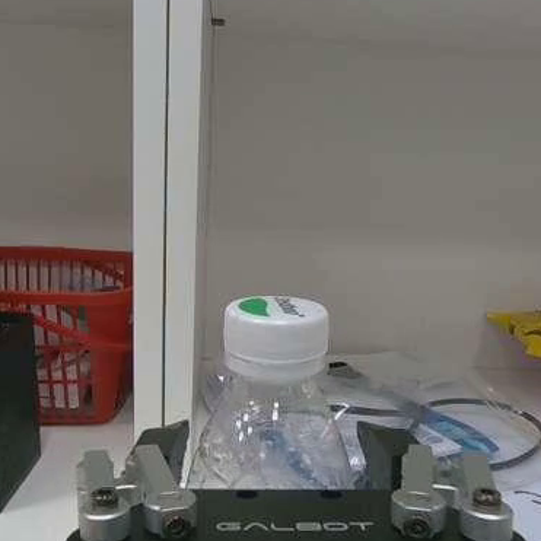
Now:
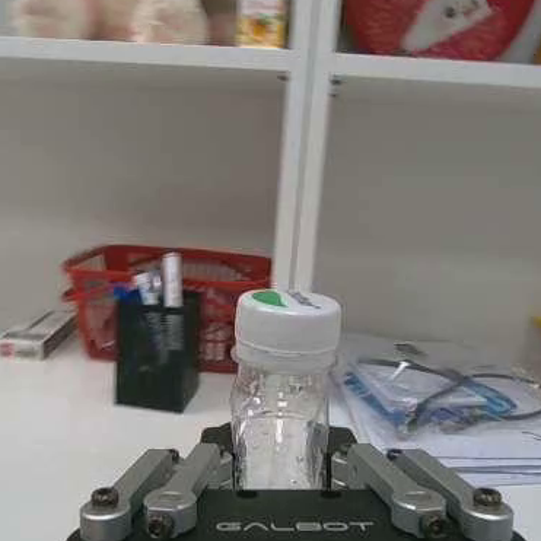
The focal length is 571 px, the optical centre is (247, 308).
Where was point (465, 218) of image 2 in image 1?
[403, 191]
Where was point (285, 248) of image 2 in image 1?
[148, 240]
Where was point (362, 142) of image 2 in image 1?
[265, 93]
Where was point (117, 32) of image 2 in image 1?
out of view
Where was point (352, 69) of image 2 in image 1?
out of view
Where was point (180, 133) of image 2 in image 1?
[11, 84]
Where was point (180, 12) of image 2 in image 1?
out of view
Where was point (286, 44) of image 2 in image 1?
out of view
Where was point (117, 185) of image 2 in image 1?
out of view
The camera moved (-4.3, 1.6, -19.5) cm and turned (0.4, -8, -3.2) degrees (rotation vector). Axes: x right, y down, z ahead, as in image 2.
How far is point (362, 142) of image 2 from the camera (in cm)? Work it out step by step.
In image 1: (265, 93)
Lens distortion: small
Corrected for the turn = (265, 93) rotated by (-0.4, 8, 3.2) degrees = (358, 98)
Shift in y = 98 − 142 = -44 px
Pixels from centre = 98 − 308 = -210 px
Depth = (focal length × move down − pixels from centre × move ahead) ÷ shift = (571 × 1.6 − (-210) × (-19.5)) ÷ (-44) = (913.6 − 4095) ÷ (-44) = -3181.4 ÷ (-44) = 72.3 cm
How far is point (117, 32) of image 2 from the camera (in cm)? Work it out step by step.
In image 1: out of view, so can't triangulate
Estimated depth ≈ 59.7 cm
